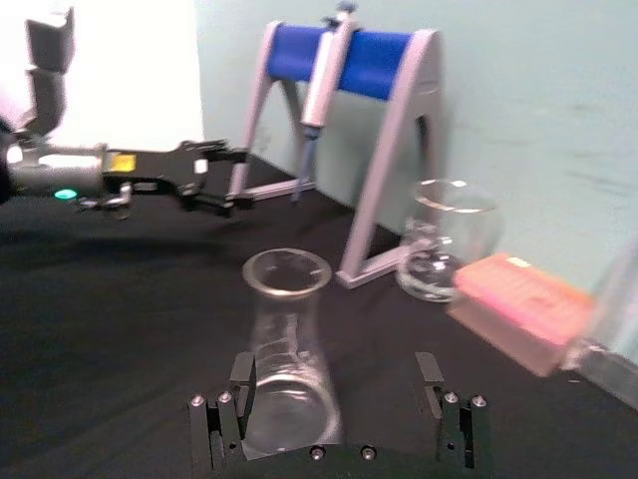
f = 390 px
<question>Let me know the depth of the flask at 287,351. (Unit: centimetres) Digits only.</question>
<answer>21.8</answer>
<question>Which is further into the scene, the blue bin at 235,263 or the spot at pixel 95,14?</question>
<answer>can't see any blue bin</answer>
